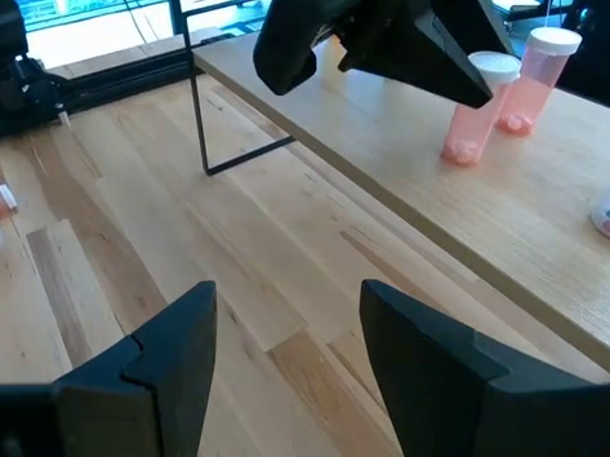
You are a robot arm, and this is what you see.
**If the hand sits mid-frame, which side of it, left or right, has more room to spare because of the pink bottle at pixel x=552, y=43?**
left

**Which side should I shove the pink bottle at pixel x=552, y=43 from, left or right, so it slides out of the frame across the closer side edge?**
left

